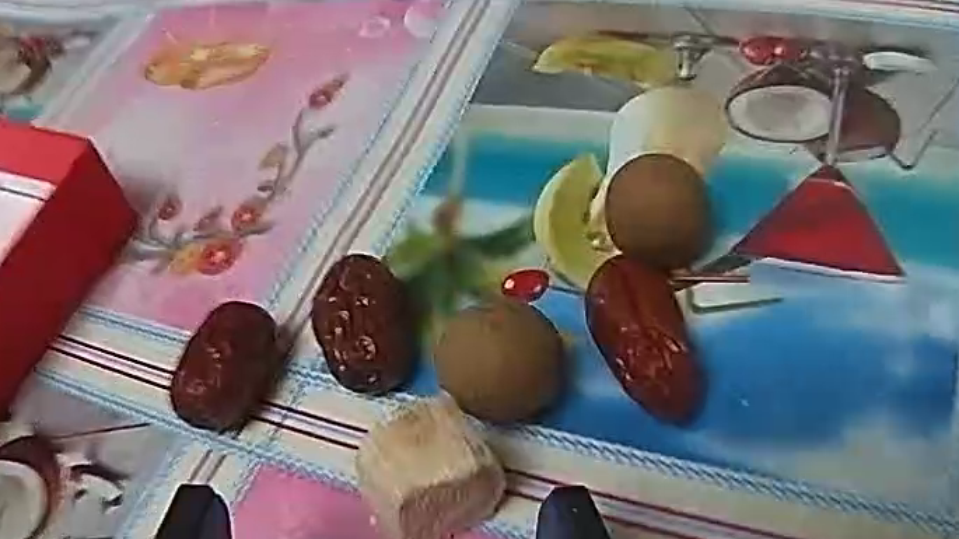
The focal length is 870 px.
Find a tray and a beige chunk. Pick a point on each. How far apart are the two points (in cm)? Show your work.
Tray: at (58, 290), depth ≈ 20.8 cm
Beige chunk: at (429, 472), depth ≈ 13.0 cm
Difference in the image plane ≈ 9.3 cm
Depth difference = 20.8 - 13.0 = 7.8 cm
Total distance = sqrt(difference in the image plane^2 + depth difference^2) = sqrt(9.3^2 + 7.8^2) = 12.1 cm
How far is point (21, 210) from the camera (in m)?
0.248
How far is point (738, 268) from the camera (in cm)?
15.9
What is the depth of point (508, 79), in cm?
21.6
